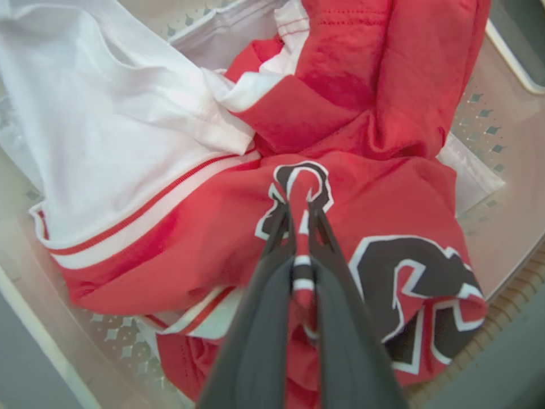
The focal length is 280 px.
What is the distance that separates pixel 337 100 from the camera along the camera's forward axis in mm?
161

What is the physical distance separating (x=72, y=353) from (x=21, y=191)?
0.320 ft

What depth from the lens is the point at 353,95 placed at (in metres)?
0.158

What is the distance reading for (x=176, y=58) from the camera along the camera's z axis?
0.548 feet

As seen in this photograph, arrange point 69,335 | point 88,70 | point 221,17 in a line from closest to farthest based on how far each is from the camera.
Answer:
point 69,335 < point 88,70 < point 221,17

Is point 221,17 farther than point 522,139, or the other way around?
point 221,17

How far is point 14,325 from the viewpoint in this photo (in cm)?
23.7

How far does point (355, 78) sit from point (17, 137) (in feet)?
0.624

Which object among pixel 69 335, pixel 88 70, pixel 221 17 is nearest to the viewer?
pixel 69 335

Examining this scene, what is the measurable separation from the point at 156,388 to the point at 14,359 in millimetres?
181

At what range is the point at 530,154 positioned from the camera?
0.144 meters

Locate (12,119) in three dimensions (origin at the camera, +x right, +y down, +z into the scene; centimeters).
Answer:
(-13.8, -4.5, 14.9)

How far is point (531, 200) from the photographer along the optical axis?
13.5 centimetres

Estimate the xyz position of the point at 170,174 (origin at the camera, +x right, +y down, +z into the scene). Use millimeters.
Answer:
(-58, -17, 162)

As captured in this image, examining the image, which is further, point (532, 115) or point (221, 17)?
point (221, 17)

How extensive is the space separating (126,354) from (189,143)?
0.130 meters

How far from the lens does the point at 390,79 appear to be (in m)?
0.145

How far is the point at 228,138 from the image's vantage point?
17.0cm

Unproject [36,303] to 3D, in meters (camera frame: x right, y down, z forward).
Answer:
(-0.117, 0.049, 0.137)

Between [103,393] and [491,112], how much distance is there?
0.902 ft

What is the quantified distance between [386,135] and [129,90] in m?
0.151

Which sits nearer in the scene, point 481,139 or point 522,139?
point 522,139

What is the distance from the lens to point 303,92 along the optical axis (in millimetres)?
156
